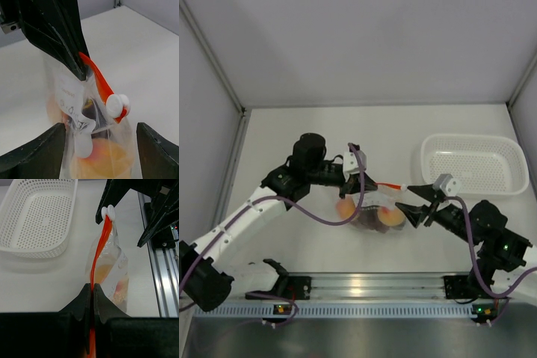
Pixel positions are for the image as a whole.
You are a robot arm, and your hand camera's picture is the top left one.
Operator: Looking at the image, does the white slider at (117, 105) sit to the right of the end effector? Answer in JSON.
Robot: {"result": true}
